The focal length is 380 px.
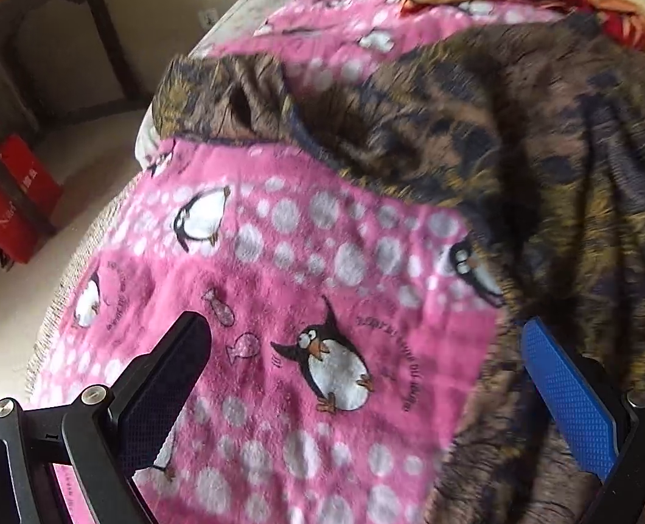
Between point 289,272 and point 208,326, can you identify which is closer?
point 208,326

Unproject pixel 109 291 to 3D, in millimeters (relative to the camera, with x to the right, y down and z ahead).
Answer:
(-147, 24, 228)

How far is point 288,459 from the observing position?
0.165m

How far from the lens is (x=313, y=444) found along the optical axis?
168 millimetres

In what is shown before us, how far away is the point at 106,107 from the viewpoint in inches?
58.69

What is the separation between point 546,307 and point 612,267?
2.02 inches

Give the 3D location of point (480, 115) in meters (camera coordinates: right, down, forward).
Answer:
(0.097, -0.089, 0.204)

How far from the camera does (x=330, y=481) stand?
0.522 ft

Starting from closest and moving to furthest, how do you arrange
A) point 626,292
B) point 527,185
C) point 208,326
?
1. point 208,326
2. point 626,292
3. point 527,185

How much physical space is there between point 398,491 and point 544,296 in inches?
4.81

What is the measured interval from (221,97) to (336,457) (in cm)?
25.8

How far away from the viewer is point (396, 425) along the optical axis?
16.9 cm

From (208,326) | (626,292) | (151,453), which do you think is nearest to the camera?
(151,453)

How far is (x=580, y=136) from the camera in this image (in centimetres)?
19.5

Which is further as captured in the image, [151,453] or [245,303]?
[245,303]

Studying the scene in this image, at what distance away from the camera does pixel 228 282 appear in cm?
21.0

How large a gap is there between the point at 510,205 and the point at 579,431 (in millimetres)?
148

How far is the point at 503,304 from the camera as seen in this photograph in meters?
0.190

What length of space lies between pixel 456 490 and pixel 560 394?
94 mm

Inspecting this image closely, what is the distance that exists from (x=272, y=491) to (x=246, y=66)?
10.84 inches

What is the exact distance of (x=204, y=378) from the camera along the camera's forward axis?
0.600ft

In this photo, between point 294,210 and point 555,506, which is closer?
point 555,506

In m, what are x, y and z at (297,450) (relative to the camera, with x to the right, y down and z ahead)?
(-0.014, 0.093, 0.167)
